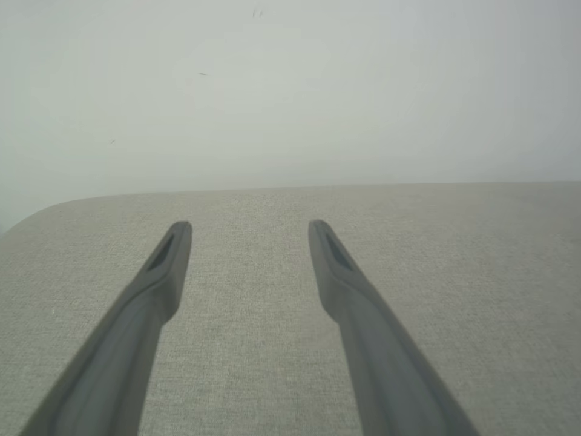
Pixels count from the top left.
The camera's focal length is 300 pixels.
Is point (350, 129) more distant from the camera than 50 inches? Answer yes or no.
no
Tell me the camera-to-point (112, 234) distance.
13.7 inches
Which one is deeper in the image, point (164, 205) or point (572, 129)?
point (572, 129)
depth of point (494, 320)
9.6 inches
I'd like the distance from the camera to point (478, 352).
8.7 inches
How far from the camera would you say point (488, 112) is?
23.3 inches
